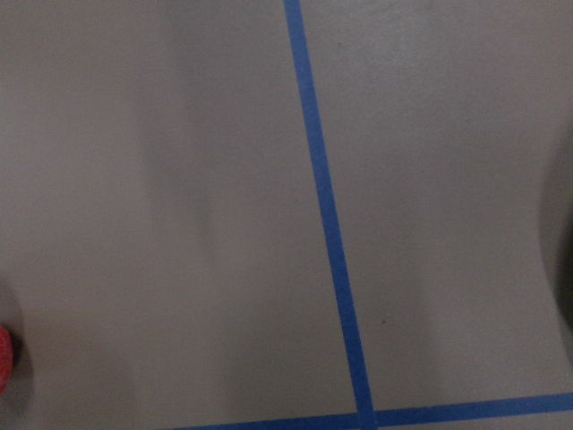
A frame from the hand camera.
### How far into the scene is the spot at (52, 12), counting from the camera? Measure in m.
The spot at (52, 12) sits about 0.299 metres away.

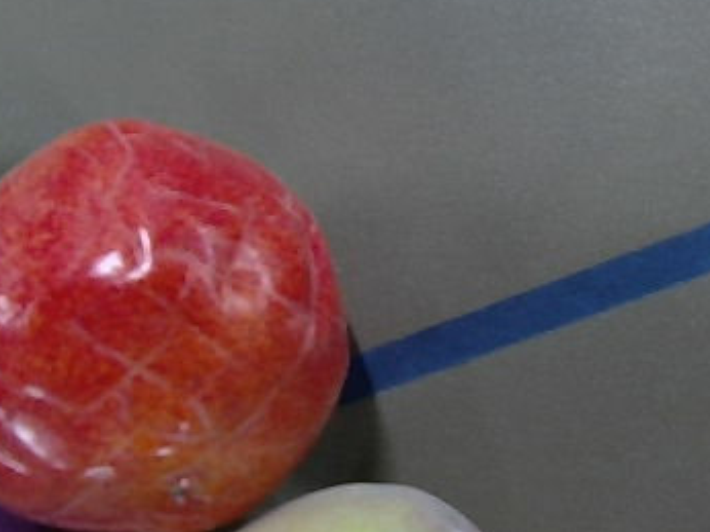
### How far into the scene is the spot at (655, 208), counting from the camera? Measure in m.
The spot at (655, 208) sits about 0.197 metres away.

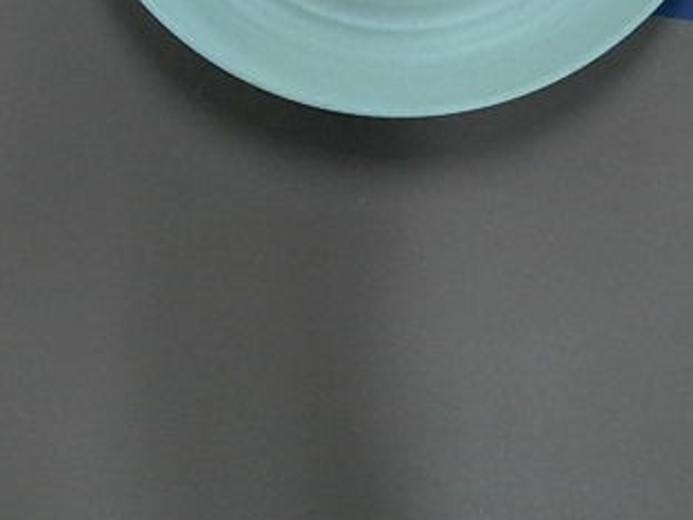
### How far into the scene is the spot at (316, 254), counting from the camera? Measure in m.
The spot at (316, 254) sits about 0.374 metres away.

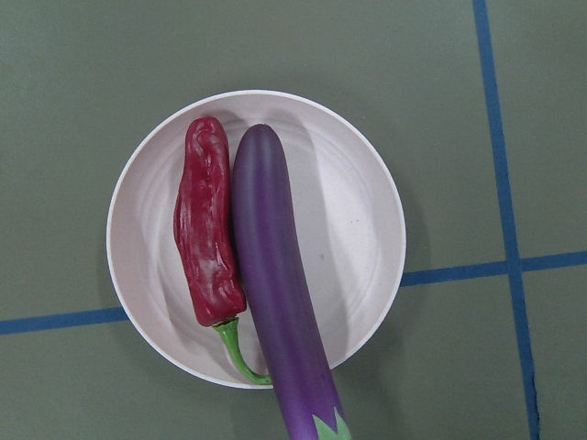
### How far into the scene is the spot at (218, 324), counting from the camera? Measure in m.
The spot at (218, 324) sits about 0.277 metres away.

